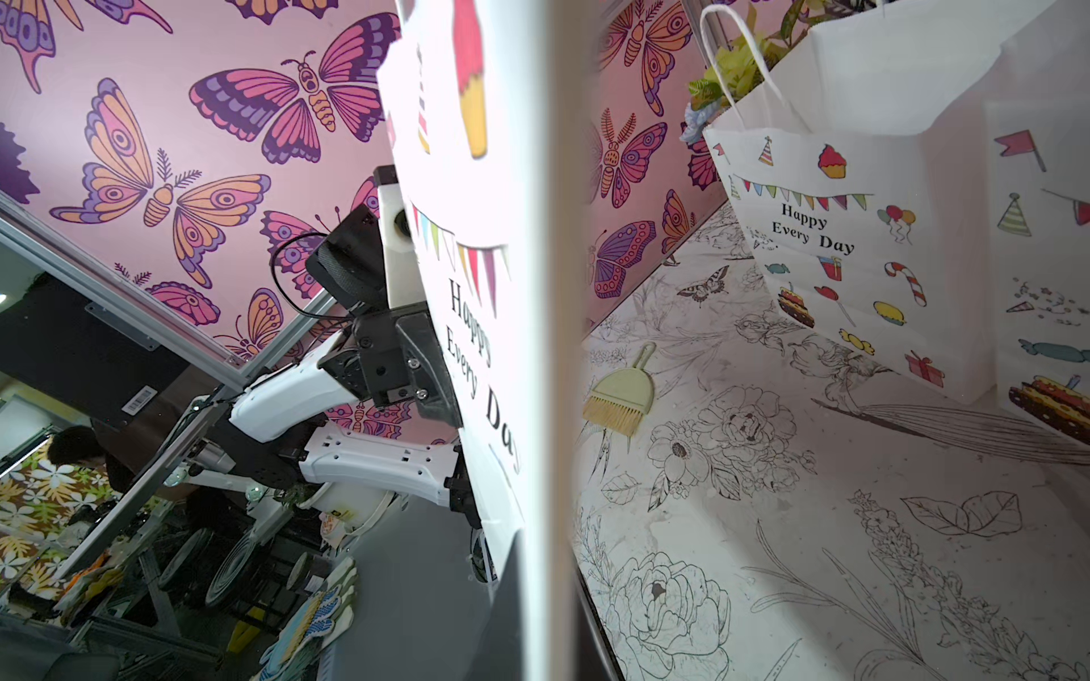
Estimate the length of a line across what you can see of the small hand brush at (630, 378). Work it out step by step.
Real size ≈ 15.6 cm
Opposite edges: (607, 428), (648, 342)
Size in the image = √((648 − 607)² + (428 − 342)²) = 95 px
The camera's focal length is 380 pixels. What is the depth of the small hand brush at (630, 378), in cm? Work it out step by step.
Depth = focal length × real size ÷ size in the image = 380 × 15.6 ÷ 95 = 62.4 cm
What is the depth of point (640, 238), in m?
0.832
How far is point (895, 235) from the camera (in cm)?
27.7
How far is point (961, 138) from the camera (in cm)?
21.6
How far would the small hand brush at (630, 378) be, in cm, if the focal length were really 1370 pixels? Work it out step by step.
Depth = focal length × real size ÷ size in the image = 1370 × 15.6 ÷ 95 = 225.0 cm
